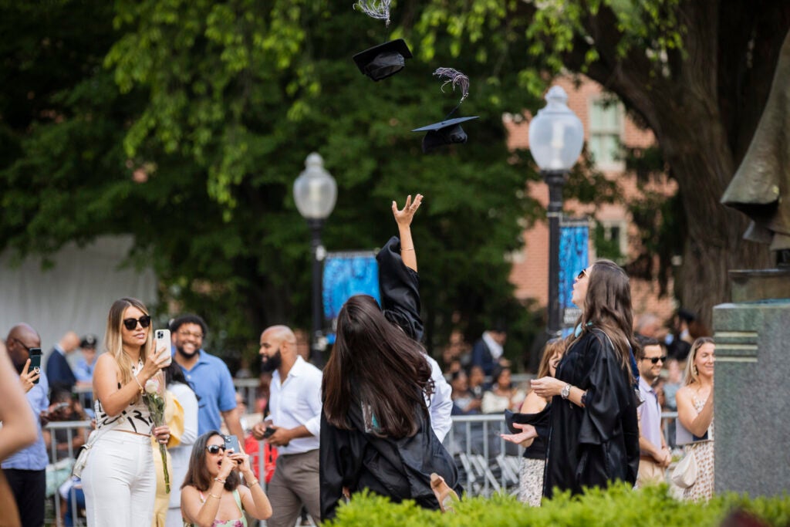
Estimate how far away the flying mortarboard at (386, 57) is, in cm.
1239.2
